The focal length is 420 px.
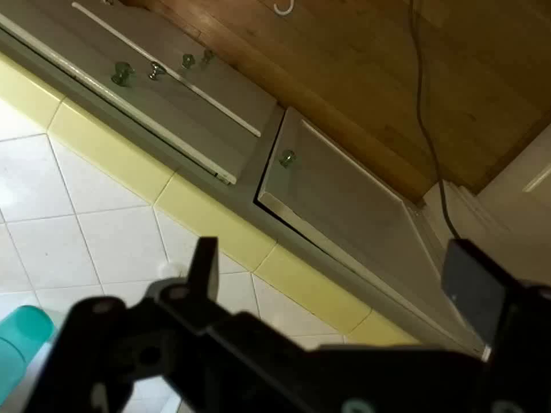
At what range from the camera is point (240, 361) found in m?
0.084

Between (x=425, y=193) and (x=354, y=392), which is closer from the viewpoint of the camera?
(x=354, y=392)

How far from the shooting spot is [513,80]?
118.7 cm

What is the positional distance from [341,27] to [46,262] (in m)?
0.964

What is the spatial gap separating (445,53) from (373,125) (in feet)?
0.856

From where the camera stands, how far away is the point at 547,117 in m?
1.217

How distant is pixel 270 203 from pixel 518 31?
0.989 metres

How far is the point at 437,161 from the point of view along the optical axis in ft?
4.228

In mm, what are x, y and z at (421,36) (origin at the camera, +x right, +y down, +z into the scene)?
(391, -458, 1160)

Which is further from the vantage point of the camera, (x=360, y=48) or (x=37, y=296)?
(x=360, y=48)

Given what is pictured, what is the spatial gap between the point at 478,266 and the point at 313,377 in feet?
0.285

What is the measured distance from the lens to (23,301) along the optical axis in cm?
58.6

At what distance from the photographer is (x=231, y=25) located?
118.3 cm

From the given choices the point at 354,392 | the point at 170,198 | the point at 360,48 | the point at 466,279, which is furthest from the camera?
the point at 360,48

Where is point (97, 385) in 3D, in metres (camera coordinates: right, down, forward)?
(-0.035, 0.036, 0.082)

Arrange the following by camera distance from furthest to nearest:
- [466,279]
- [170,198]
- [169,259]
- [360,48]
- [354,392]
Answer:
1. [360,48]
2. [169,259]
3. [170,198]
4. [466,279]
5. [354,392]

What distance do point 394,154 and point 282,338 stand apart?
1.276m

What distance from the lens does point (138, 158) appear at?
0.420m

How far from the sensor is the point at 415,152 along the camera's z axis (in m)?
1.294

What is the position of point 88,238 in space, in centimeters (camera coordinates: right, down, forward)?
(-24.3, 4.2, 53.2)

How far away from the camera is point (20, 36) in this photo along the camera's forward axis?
16.88 inches

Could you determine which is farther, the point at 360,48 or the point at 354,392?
the point at 360,48
